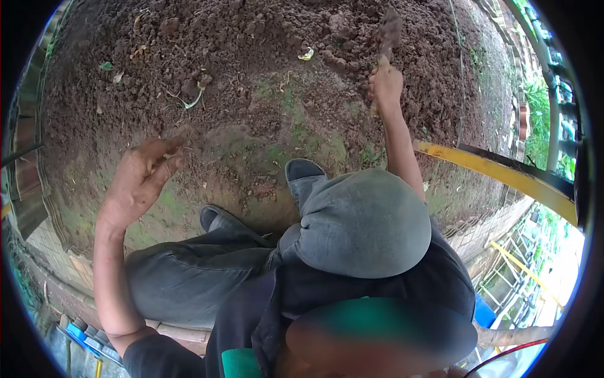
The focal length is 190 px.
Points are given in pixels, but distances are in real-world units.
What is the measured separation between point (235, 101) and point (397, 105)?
36.4 centimetres

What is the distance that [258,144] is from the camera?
0.477 meters

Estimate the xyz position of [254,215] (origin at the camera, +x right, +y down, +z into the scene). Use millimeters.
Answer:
(-118, 88, 548)

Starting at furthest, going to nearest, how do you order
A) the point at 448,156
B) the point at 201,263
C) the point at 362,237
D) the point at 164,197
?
1. the point at 164,197
2. the point at 448,156
3. the point at 201,263
4. the point at 362,237

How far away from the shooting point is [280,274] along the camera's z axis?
0.208 meters

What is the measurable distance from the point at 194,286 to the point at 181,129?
374 millimetres

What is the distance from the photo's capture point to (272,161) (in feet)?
1.636

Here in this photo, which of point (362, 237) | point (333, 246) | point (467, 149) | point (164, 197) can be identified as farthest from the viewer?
point (467, 149)

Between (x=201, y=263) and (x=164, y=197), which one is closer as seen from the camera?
(x=201, y=263)

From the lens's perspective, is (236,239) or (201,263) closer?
(201,263)

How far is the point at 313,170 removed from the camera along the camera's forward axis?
493 mm

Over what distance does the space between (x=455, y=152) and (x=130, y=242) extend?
3.532 ft

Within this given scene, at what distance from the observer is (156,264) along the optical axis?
0.212 metres

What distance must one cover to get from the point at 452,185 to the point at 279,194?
2.606ft

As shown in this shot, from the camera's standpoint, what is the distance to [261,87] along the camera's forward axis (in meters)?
0.417

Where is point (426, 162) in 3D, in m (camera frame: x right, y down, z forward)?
(0.478, -0.084, 0.582)

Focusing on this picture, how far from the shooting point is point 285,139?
48.1 cm

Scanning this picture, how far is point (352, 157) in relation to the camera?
1.797 feet

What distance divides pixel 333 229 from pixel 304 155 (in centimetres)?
34.8

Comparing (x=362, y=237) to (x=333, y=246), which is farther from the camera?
(x=333, y=246)

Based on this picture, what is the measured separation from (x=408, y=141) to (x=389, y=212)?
9.06 inches

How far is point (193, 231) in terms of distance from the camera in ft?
1.748

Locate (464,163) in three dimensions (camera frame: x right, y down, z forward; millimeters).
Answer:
(427, -55, 343)
